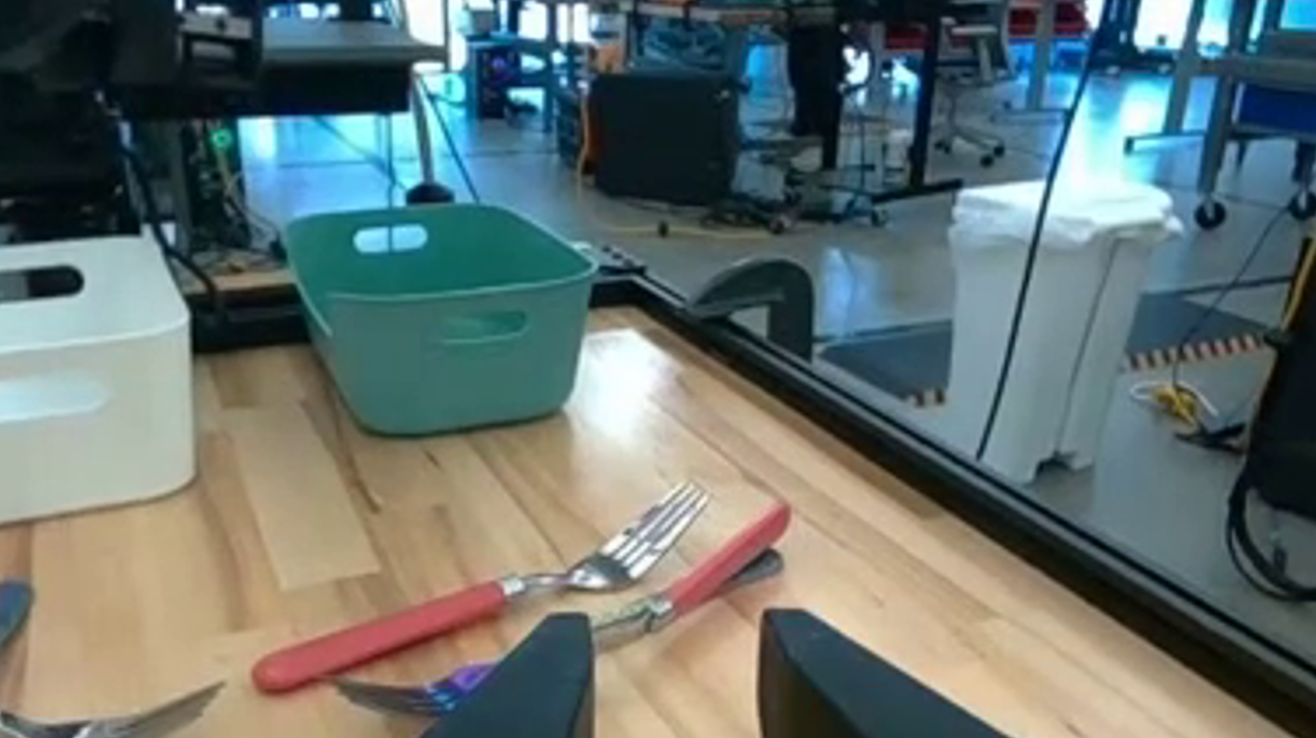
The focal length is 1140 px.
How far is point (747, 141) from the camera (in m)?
5.150
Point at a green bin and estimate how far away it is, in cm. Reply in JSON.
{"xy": [474, 344], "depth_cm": 56.8}
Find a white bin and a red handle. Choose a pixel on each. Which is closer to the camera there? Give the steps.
White bin: pixel (22, 393), depth ≈ 47.5 cm
Red handle: pixel (344, 648), depth ≈ 40.2 cm
Depths: 40.2 < 47.5
Answer: red handle
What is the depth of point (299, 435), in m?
0.594
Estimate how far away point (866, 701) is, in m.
0.082
